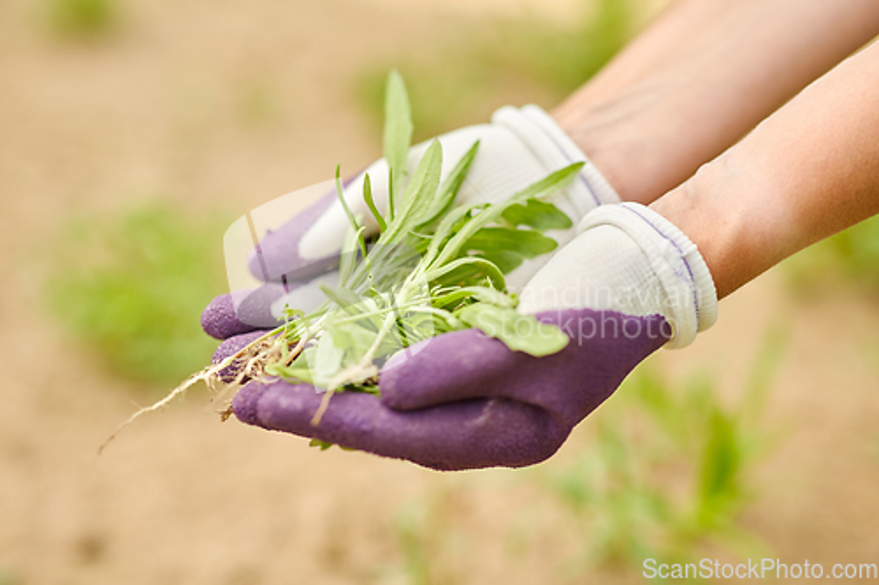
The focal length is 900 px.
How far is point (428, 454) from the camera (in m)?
0.348
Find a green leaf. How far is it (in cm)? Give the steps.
Location: (396, 132)
Opposite edges: (392, 216), (396, 72)
Size in pixels = √((396 - 392)² + (216 - 72)²) = 144 px
Real size ≈ 7.1 cm
Depth = focal length × real size / size in pixels = 900 × 7.1 / 144 = 44.4 cm
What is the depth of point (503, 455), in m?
0.351
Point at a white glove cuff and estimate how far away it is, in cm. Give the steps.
Location: (667, 267)
Opposite edges: (621, 204), (709, 325)
Size in pixels = √((709 - 621)² + (325 - 204)²) = 150 px
Real size ≈ 6.2 cm
Depth = focal length × real size / size in pixels = 900 × 6.2 / 150 = 37.2 cm
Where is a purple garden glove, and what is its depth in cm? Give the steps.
Location: (512, 387)
Opposite edges: (248, 422), (709, 274)
Size in pixels = √((709 - 248)² + (422 - 274)²) = 484 px
Real size ≈ 19.0 cm
Depth = focal length × real size / size in pixels = 900 × 19.0 / 484 = 35.3 cm
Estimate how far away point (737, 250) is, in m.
0.374
